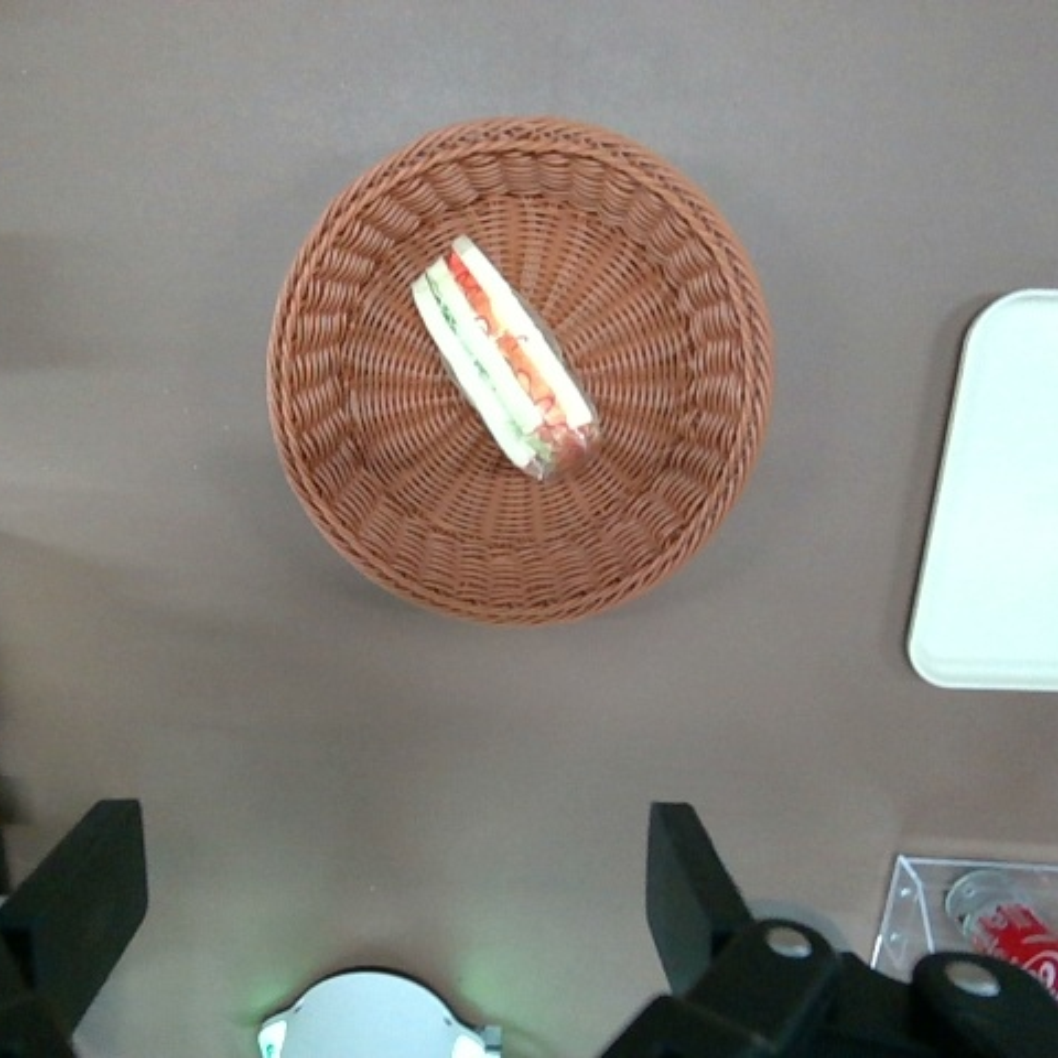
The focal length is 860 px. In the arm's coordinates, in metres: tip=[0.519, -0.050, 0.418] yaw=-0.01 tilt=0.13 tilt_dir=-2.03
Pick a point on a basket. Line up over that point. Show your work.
Basket: pixel (351, 444)
Where the gripper would land: (478, 447)
Gap right in the image ≈ -0.082 m
Gap up in the image ≈ 0.002 m
Image right, in the arm's axes = (cos(yaw), sin(yaw)) = (cos(-0.01), sin(-0.01)) = (1.000, -0.010)
Image up, in the arm's axes = (-sin(yaw), cos(yaw)) = (0.010, 1.000)
Move = gap right * image right + gap up * image up = -0.082 * (1.000, -0.010) + 0.002 * (0.010, 1.000) = (-0.082, 0.003) m
Target = tip + move = (0.519, -0.050) + (-0.082, 0.003) = (0.437, -0.047) m
Length of the move = sqrt((-0.082)^2 + 0.003^2) = 0.082 m
Lined up already (within 0.02 m)? 0.082 >= 0.02, so no
